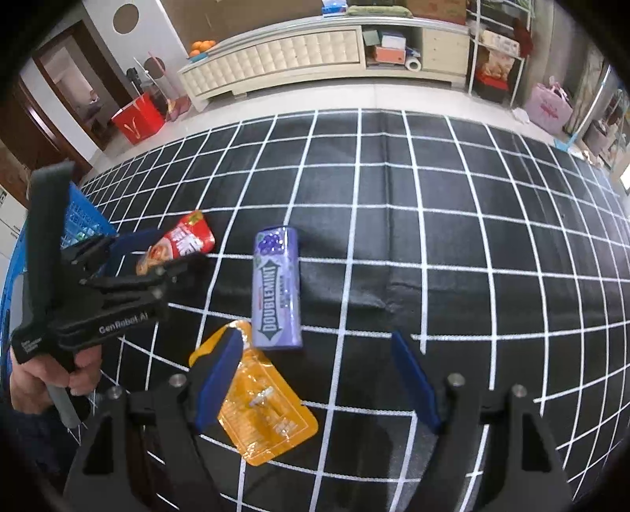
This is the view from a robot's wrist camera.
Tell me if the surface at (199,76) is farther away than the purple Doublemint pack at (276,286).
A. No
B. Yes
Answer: B.
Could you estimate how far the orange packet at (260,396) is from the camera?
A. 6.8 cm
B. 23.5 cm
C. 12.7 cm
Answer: C.
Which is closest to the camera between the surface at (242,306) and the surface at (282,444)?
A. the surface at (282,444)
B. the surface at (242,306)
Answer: A.
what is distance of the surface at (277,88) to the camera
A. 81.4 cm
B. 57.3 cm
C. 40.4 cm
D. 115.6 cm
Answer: D.
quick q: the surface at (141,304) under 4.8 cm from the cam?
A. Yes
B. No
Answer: B.
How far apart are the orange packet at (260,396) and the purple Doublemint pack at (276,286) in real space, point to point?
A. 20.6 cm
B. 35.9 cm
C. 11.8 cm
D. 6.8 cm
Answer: D.
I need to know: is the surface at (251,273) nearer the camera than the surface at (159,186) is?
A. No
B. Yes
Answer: B.
